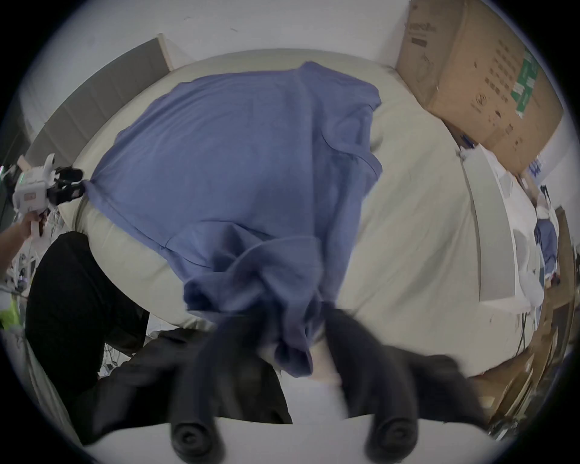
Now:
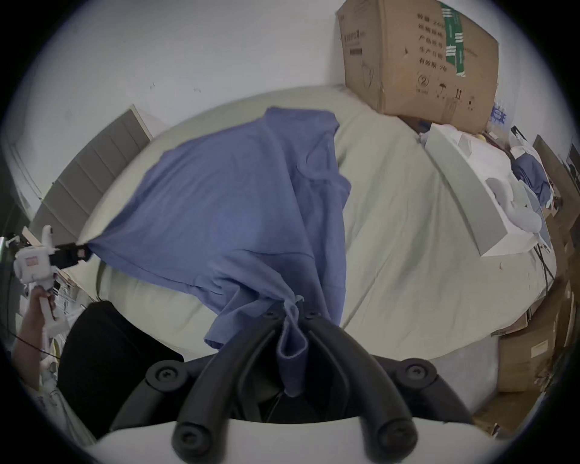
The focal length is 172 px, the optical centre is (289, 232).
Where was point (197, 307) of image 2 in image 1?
[163, 267]
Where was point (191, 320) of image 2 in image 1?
[158, 279]
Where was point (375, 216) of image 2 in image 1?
[396, 219]
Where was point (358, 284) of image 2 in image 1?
[354, 293]
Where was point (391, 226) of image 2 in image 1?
[410, 237]
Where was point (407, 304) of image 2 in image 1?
[396, 330]
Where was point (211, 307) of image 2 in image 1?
[180, 273]
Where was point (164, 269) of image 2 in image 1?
[141, 214]
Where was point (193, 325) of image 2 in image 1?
[159, 286]
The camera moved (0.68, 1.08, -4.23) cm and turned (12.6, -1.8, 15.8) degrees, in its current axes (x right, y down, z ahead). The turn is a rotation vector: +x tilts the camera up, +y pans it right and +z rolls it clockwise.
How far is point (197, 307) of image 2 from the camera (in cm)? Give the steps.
Match in image 1: (163, 267)
Lens distortion: too large to triangulate
Depth ≈ 18.9 cm
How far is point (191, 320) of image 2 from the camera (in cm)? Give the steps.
Match in image 1: (158, 279)
Lens distortion: too large to triangulate
Depth ≈ 18.0 cm
